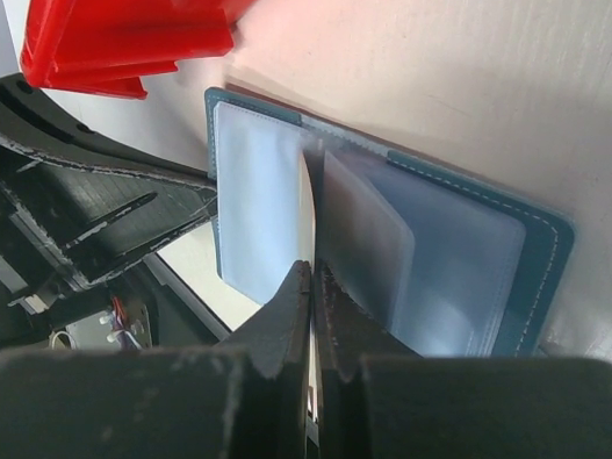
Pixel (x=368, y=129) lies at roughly 6.1 inches from the camera.
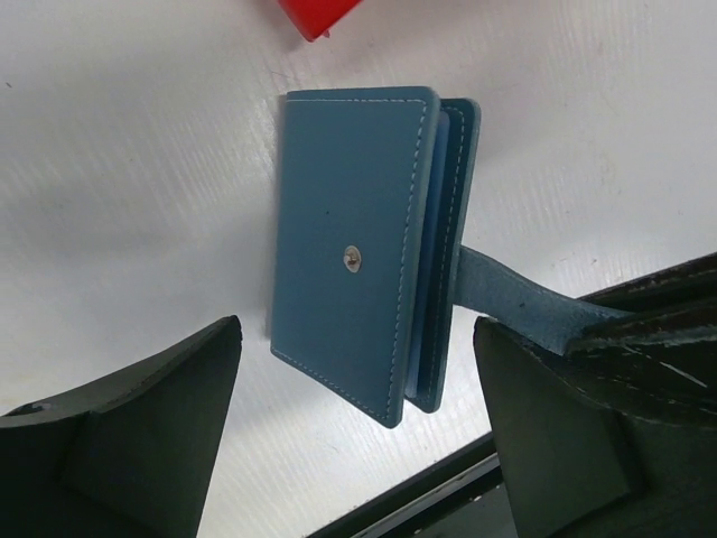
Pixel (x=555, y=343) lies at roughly 4.5 inches from the camera.
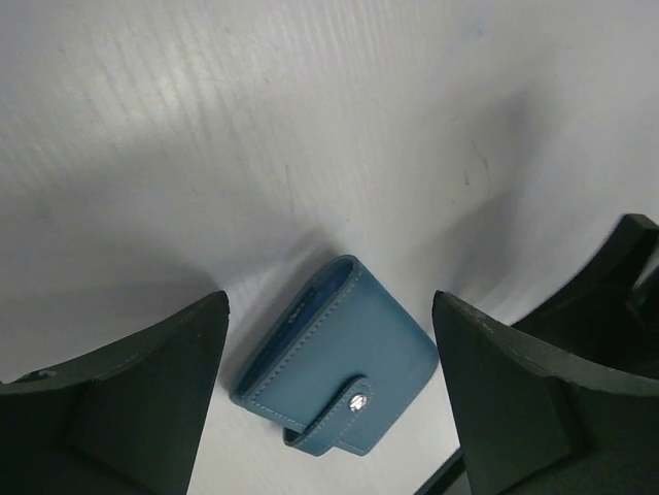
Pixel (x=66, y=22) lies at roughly 3.9 inches from the camera.
